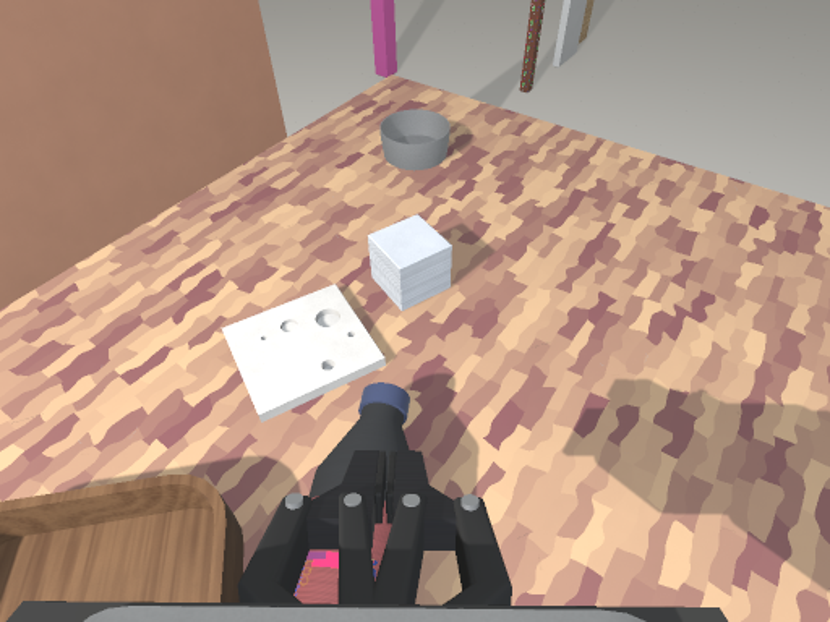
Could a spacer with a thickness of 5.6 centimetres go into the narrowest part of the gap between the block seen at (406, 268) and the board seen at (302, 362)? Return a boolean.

false

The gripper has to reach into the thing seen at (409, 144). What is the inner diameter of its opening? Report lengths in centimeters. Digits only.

7.1

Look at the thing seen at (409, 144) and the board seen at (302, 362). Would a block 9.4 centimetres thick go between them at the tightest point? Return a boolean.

true

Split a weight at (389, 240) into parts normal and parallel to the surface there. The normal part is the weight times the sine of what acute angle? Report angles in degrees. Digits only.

89

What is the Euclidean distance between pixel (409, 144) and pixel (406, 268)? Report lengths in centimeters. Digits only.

19.5

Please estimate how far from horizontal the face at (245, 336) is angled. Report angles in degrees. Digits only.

0

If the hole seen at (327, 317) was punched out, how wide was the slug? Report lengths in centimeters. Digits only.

1.9

